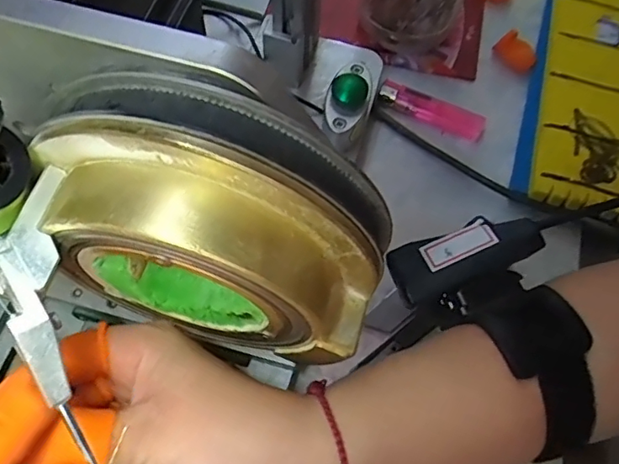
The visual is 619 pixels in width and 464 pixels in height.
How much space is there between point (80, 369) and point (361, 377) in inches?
4.11

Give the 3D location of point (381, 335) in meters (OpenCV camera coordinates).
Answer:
(0.042, 0.061, 0.323)

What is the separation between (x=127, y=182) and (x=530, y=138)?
0.328 metres

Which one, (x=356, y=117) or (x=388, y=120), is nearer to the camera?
(x=356, y=117)

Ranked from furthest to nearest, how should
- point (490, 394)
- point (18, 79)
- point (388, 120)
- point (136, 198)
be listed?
point (388, 120) → point (490, 394) → point (18, 79) → point (136, 198)

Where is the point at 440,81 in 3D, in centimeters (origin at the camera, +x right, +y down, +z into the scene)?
(9.7, -11.2, 40.8)

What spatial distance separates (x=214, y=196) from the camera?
143 millimetres

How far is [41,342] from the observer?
15.1cm

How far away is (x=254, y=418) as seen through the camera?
0.625 ft

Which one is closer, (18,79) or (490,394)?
(18,79)

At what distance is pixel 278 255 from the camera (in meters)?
0.150

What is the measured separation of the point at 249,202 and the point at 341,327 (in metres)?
0.061

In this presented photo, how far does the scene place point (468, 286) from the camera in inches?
9.88

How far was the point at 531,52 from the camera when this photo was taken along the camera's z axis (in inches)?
15.33

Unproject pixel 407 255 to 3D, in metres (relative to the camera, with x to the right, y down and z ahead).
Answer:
(0.047, 0.011, 0.265)

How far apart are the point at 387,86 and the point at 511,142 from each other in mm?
97

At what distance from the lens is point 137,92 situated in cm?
14.8

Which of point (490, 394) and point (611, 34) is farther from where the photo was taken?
point (611, 34)

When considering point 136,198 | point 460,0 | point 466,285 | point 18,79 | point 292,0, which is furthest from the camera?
point 460,0

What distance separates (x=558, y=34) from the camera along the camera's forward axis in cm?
39.1

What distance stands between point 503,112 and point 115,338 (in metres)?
0.309

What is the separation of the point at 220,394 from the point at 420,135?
254 mm

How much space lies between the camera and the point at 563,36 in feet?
1.283
